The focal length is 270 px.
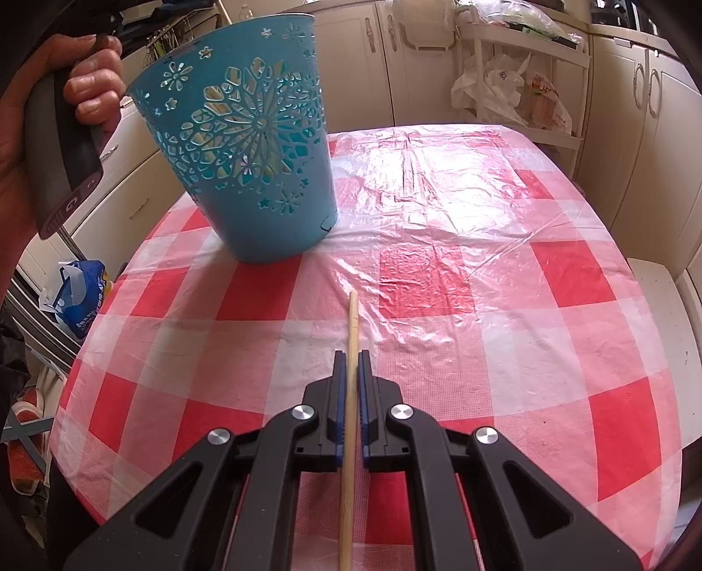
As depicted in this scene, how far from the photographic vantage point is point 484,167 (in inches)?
9.22

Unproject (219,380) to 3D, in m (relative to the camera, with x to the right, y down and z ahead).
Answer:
(-0.078, 0.050, 0.139)

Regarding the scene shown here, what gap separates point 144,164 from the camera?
0.914m

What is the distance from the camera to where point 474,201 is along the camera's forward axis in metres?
0.200

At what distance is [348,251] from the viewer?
188 millimetres

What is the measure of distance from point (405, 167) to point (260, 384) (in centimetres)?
23.7

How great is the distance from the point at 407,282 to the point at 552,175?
0.730 ft

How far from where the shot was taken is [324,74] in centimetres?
74.8

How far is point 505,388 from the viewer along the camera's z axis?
109mm

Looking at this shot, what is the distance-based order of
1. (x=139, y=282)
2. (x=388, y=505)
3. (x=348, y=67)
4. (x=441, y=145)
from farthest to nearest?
(x=348, y=67)
(x=441, y=145)
(x=139, y=282)
(x=388, y=505)

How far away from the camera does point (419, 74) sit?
672 millimetres

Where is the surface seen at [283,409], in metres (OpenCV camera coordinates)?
(-0.035, 0.057, 0.123)

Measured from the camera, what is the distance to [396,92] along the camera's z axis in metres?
0.752

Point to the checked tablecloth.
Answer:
[483,264]

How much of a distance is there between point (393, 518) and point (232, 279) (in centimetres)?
18.7

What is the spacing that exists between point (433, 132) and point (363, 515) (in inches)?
15.50

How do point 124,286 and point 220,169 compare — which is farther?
point 124,286

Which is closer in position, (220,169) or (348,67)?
(220,169)
